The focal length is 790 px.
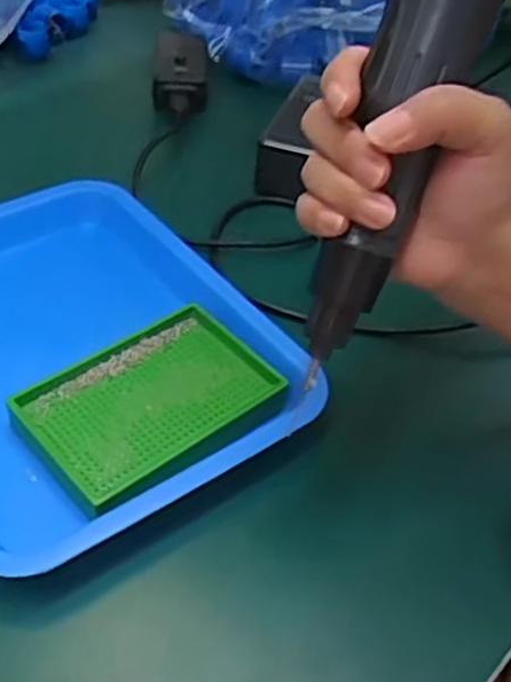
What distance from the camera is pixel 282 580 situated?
0.408m

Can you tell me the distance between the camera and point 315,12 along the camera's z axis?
793 mm

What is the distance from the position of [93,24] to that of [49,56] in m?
0.083

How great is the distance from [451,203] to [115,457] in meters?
0.220

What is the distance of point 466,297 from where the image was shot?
1.202 feet

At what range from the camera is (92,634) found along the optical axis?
37.6cm

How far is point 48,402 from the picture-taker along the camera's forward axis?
0.450m

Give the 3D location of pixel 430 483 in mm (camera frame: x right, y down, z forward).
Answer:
(101, 82, 459)

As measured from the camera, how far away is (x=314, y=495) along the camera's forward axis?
439 mm

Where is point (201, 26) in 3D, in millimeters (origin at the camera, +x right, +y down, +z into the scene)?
(-59, -339, 854)

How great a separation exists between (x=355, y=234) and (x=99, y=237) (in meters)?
0.313

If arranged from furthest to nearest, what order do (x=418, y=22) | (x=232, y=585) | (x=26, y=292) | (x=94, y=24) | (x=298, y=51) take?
1. (x=94, y=24)
2. (x=298, y=51)
3. (x=26, y=292)
4. (x=232, y=585)
5. (x=418, y=22)

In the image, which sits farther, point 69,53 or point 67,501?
point 69,53

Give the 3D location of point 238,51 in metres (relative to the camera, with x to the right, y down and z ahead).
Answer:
(-0.017, -0.301, 0.820)

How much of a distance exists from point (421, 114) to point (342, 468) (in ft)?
0.711

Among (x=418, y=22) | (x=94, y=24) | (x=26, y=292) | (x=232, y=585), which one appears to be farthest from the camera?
(x=94, y=24)

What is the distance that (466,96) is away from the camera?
0.316 meters

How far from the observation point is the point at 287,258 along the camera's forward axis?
59.6 cm

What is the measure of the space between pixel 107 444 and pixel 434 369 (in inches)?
8.82

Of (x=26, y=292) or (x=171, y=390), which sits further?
(x=26, y=292)

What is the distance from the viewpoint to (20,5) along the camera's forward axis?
0.808m

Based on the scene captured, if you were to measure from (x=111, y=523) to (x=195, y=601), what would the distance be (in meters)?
0.058

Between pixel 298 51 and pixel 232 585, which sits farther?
pixel 298 51
